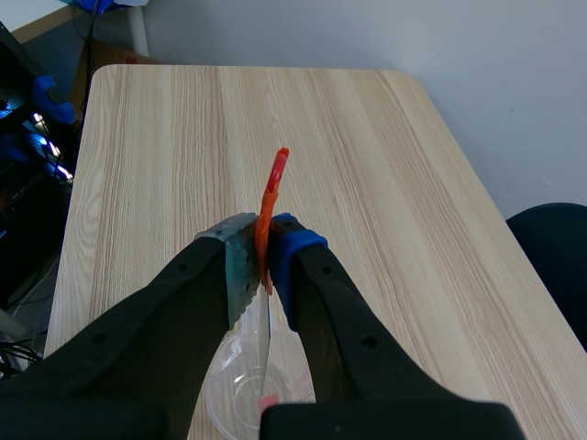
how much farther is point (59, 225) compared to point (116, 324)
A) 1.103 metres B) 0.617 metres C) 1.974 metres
A)

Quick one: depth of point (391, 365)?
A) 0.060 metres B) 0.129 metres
A)

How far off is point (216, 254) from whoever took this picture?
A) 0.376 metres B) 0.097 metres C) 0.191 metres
B)

